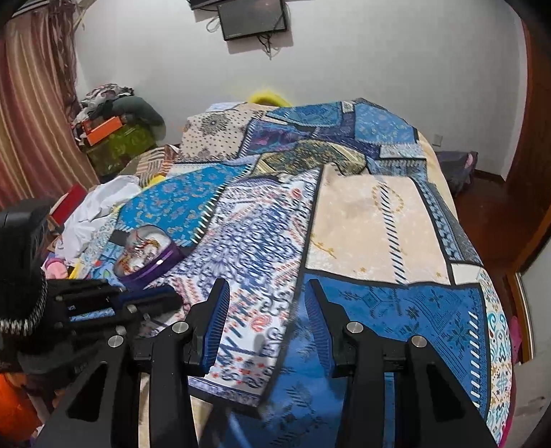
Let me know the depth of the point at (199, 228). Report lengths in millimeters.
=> Approx. 324mm.
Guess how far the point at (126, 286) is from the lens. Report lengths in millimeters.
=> Approx. 240mm.
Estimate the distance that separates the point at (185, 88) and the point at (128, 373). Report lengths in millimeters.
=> Approx. 1758mm.
